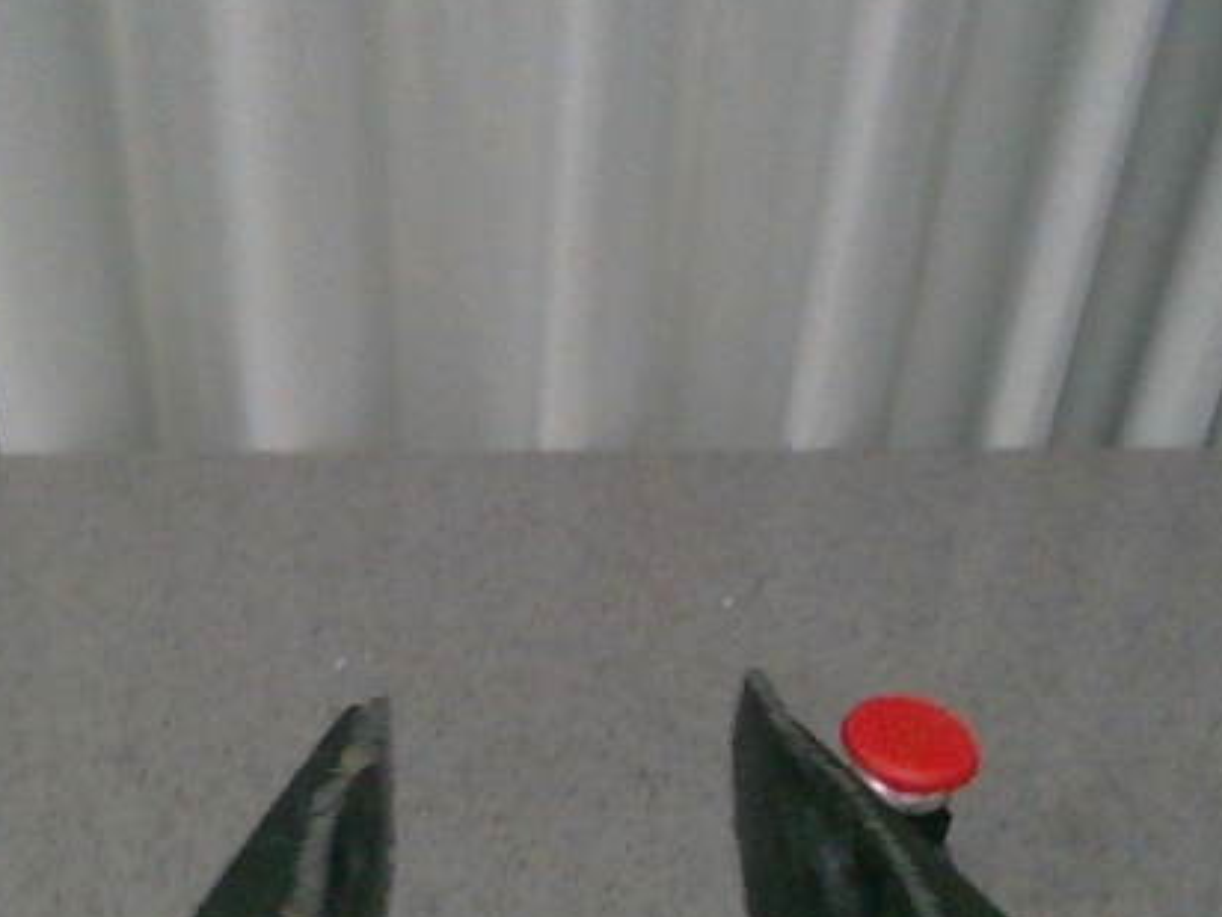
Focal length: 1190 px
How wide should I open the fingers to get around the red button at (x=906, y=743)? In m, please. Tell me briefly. Side to side, the width of the red button at (x=906, y=743) is about 0.037 m.
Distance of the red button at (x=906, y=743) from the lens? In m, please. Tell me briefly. Measured from the camera, the red button at (x=906, y=743) is 0.339 m away.
